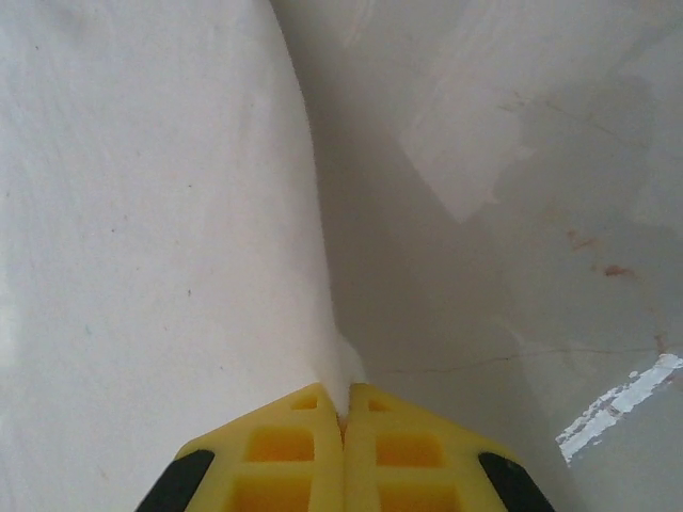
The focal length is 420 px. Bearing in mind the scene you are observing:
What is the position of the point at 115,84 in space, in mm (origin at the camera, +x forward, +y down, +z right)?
(167, -69, -90)

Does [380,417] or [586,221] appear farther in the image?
[586,221]

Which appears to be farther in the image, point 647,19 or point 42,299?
point 42,299

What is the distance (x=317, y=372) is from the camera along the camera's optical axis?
0.154 meters

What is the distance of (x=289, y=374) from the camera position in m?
0.161

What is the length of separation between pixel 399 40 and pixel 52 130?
17.1 cm

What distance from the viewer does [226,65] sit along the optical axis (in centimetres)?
14.1

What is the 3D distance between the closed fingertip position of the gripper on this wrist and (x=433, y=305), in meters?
0.047

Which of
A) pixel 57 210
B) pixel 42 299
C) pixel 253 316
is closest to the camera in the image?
pixel 253 316

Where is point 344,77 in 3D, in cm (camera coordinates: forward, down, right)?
(12.3, -5.3, 0.1)

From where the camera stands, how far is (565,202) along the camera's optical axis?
0.104 m

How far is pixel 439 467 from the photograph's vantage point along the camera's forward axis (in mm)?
63

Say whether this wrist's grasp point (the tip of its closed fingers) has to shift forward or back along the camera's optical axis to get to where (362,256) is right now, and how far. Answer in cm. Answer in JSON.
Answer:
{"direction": "forward", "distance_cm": 4.1}

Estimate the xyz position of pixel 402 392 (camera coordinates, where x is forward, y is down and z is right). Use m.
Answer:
(0.140, 0.046, 0.021)

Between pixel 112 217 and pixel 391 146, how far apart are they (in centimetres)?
13.6

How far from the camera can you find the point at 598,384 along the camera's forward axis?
11.1 cm

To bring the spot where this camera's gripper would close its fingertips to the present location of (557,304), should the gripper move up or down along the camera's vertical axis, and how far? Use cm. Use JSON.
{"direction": "up", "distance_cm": 2.1}

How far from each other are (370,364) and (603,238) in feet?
0.261

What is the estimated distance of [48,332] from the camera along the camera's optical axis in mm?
243

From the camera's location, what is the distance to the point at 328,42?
123 millimetres

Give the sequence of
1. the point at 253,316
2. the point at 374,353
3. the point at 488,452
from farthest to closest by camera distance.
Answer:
1. the point at 253,316
2. the point at 374,353
3. the point at 488,452

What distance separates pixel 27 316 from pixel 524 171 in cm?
28.1

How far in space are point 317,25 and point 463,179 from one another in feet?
0.206

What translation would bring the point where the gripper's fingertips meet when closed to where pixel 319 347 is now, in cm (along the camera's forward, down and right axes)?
(5.7, -0.1, -0.8)

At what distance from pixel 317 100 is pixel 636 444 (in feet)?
0.431

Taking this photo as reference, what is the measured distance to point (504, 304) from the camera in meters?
0.118

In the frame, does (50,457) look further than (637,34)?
Yes
